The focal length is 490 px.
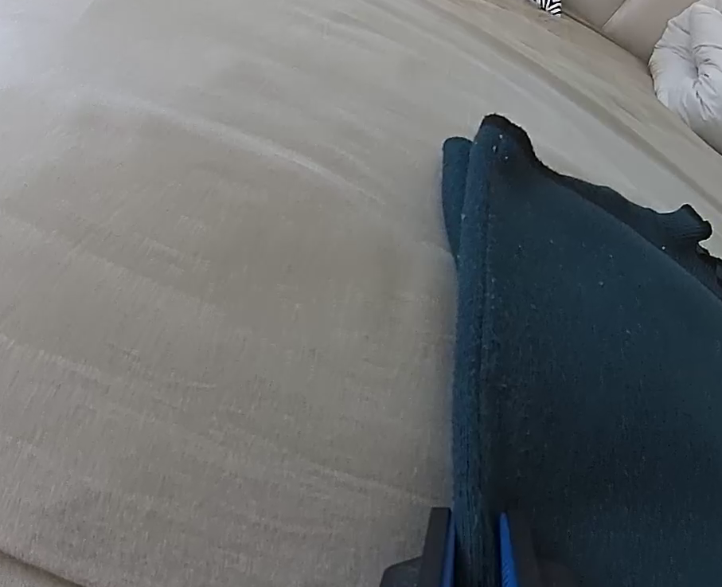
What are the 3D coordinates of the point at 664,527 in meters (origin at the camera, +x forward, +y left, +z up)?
(0.133, -0.106, -0.081)

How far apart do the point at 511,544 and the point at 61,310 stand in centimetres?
12.2

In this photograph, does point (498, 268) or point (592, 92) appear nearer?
point (498, 268)

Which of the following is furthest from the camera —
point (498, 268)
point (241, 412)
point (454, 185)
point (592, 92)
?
point (592, 92)

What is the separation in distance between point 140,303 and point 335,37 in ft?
0.82

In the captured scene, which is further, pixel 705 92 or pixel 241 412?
pixel 705 92

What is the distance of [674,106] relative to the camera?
99.9cm

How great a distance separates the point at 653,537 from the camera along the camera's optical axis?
12.9cm

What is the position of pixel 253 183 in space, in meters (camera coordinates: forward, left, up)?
(0.167, 0.039, 0.039)

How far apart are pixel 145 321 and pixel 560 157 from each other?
295 mm

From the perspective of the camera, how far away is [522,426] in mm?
137

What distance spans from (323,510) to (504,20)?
0.81 metres

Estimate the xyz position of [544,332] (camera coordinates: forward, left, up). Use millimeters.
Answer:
(166, -66, -13)

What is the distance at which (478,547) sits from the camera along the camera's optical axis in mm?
102

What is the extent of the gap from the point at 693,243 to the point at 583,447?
24.4 cm

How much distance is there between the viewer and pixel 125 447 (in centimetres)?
9.5

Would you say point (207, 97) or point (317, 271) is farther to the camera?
point (207, 97)

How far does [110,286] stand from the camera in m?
0.12

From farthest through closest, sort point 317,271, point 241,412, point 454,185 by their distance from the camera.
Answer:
1. point 454,185
2. point 317,271
3. point 241,412

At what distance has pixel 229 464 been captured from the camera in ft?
0.34

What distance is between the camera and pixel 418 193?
8.11 inches

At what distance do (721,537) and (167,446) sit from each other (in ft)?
0.67

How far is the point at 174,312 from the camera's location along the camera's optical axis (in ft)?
0.40
